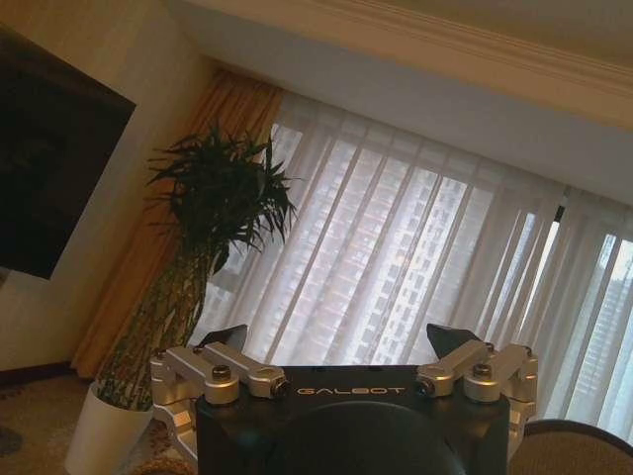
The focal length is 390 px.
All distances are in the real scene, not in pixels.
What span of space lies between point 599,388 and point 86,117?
3083 millimetres

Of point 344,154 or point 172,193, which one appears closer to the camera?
point 172,193

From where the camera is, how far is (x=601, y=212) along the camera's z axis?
241.8 cm

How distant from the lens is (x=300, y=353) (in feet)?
8.114

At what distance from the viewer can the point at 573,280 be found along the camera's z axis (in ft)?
7.781

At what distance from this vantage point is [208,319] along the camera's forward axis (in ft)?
8.508

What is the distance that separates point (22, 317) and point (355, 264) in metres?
1.901

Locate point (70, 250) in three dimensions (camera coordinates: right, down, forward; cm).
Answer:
(-140.2, 4.8, 219.5)

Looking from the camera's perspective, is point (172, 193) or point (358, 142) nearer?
point (172, 193)

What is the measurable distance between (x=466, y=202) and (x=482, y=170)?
23.8 centimetres

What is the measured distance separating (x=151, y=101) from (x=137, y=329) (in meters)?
1.348

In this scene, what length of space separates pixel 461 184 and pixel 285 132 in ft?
4.125

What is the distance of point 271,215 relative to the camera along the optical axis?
219.4 cm

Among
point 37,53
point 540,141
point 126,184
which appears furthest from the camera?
point 126,184

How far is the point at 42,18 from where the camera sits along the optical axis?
6.825 ft

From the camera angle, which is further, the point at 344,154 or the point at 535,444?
the point at 344,154

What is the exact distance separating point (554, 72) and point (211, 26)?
172.5 centimetres

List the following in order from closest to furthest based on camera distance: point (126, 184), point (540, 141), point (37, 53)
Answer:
point (37, 53) < point (540, 141) < point (126, 184)

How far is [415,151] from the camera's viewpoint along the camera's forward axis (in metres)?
2.611

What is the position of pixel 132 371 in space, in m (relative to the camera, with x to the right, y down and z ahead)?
(-0.844, 0.587, 1.758)

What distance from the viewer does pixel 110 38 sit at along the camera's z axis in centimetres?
200.3

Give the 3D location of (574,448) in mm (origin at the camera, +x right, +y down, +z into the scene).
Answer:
(1078, 869, 1626)

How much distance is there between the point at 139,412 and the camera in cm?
174.9
